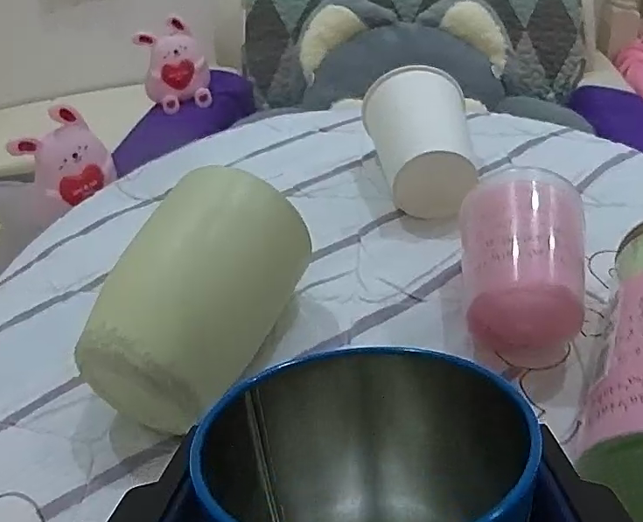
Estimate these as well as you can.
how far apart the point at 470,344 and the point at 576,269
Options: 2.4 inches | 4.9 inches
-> 2.4 inches
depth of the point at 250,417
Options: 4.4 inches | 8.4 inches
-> 4.4 inches
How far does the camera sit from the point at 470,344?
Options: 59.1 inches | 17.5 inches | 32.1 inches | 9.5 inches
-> 9.5 inches
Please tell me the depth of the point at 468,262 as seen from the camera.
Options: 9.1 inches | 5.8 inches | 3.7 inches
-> 9.1 inches
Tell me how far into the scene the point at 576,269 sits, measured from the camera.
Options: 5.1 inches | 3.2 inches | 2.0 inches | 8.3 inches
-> 8.3 inches
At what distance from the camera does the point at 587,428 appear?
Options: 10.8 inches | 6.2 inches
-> 6.2 inches
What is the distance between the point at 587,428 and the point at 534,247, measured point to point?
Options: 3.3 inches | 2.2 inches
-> 3.3 inches
